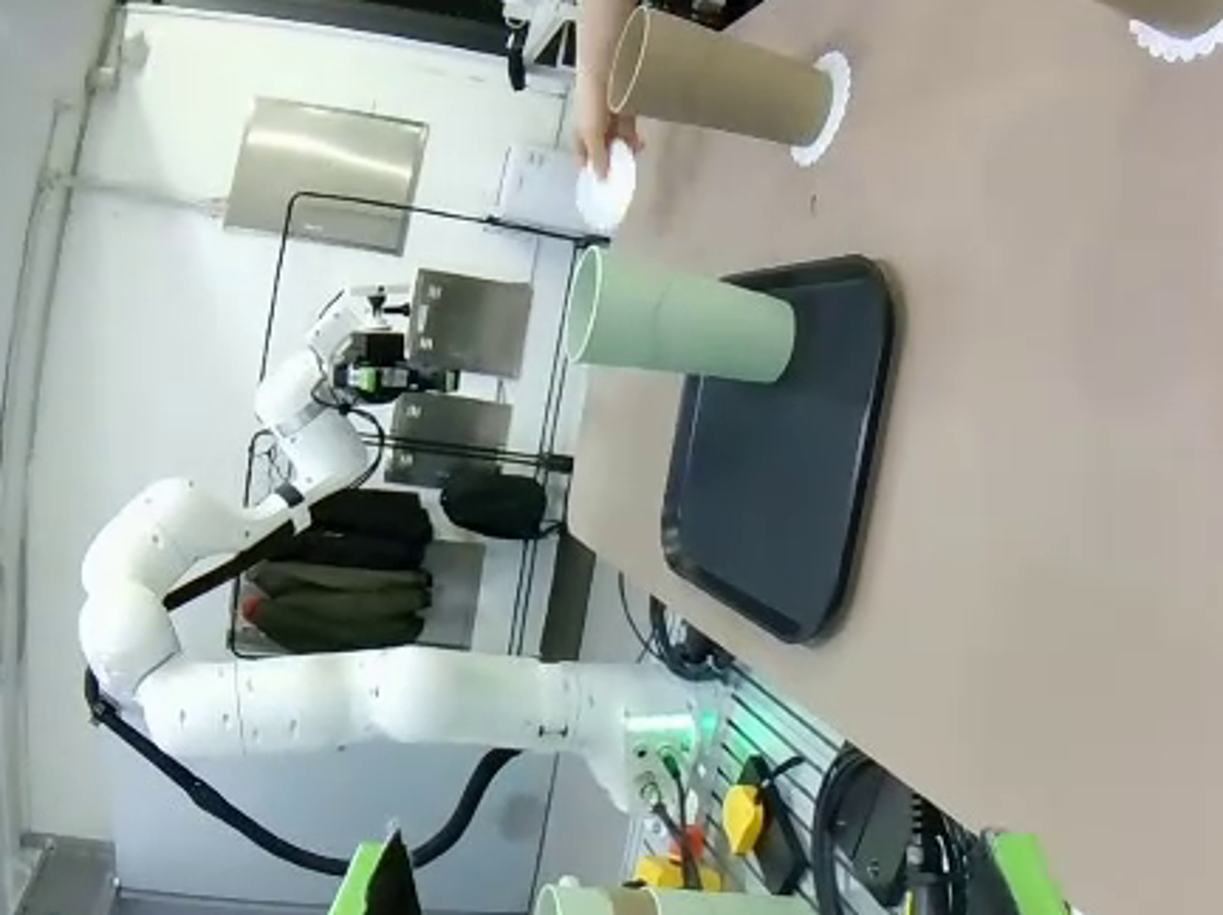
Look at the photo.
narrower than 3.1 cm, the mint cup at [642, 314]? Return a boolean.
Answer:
false
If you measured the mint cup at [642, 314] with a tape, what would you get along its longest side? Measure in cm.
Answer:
16.8 cm
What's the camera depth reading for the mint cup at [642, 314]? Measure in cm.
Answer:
68.9 cm
